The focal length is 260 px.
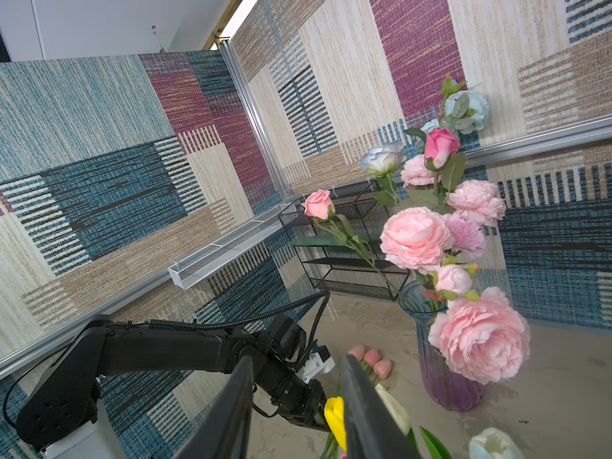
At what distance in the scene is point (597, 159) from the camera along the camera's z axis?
0.459m

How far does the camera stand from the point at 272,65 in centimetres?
79.0

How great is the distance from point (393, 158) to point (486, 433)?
0.412 m

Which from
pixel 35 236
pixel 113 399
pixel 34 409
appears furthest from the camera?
pixel 113 399

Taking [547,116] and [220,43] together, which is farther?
[220,43]

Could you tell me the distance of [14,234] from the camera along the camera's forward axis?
1.741 ft

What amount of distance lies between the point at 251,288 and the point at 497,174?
2.485 ft

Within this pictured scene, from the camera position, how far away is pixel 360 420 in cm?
7.1

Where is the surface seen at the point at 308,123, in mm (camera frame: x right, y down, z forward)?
(7, -309, 802)

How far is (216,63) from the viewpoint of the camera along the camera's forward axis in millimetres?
860

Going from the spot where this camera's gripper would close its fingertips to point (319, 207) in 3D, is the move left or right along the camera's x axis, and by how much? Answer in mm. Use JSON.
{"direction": "right", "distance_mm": 27}

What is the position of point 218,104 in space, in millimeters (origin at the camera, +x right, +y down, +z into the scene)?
(-298, -395, 859)

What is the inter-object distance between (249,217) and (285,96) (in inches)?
15.48

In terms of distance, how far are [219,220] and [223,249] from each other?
119 mm

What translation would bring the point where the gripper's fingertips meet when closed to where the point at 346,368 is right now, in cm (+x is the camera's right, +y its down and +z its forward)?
(1.6, -0.6, -0.8)

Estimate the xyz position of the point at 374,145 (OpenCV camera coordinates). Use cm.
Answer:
(18.2, -21.1, 69.9)

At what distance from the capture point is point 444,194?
0.431m

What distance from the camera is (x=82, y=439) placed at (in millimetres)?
329

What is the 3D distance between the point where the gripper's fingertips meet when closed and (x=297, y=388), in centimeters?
46.7

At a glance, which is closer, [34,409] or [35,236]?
[34,409]

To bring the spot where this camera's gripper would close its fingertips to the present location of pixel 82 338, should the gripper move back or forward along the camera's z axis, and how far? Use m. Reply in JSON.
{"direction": "forward", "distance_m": 0.225}

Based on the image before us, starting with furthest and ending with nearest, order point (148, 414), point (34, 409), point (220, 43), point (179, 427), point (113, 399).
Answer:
point (220, 43) → point (179, 427) → point (148, 414) → point (113, 399) → point (34, 409)

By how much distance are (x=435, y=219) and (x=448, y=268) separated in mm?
107

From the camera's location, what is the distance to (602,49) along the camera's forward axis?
39.9cm

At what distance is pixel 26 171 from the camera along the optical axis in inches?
21.44

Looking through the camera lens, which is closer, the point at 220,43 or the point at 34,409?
the point at 34,409

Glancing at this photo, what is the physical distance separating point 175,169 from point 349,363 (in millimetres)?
811
